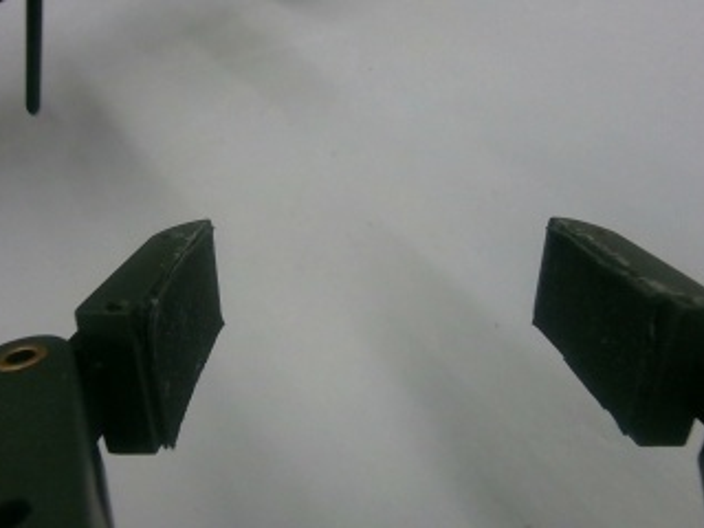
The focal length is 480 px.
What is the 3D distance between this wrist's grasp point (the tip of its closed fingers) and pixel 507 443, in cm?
7.4

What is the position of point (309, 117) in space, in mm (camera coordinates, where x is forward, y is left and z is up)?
(253, 23, 78)

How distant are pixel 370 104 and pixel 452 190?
7.4 centimetres

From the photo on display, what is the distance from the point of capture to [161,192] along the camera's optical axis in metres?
0.249

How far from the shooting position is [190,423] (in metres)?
0.177

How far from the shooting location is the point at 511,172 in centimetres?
20.4

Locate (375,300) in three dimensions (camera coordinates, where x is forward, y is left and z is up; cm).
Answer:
(18.7, -0.9, -1.4)

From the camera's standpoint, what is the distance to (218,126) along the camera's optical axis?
0.877 ft

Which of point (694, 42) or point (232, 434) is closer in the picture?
point (232, 434)

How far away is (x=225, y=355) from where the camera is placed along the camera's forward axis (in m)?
0.189

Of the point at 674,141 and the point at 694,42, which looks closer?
the point at 674,141

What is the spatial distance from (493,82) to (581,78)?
4.0 centimetres

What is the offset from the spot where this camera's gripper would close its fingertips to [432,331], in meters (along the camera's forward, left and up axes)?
(0.062, -0.022, -0.018)

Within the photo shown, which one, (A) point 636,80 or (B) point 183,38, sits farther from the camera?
(B) point 183,38

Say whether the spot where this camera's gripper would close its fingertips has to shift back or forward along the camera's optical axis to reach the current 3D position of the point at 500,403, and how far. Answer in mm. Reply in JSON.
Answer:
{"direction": "forward", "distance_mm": 44}

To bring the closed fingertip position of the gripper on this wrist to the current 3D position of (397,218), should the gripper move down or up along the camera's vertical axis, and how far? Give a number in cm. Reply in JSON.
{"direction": "up", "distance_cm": 2.6}

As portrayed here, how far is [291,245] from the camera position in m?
0.210

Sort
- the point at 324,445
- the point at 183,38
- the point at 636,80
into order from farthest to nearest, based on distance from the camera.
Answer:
the point at 183,38 > the point at 636,80 > the point at 324,445

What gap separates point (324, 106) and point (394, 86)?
38 mm

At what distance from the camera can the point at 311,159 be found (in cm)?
23.6

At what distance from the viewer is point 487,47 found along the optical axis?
25.0cm

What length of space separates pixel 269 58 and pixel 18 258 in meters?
0.181

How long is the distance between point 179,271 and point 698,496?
14.8 cm

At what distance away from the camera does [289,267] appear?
204mm

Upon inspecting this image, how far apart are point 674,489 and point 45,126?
37.4cm

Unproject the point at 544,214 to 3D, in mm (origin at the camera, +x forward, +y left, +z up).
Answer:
(190, -76, 20)

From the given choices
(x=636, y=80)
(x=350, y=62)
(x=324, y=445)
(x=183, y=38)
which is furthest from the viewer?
(x=183, y=38)
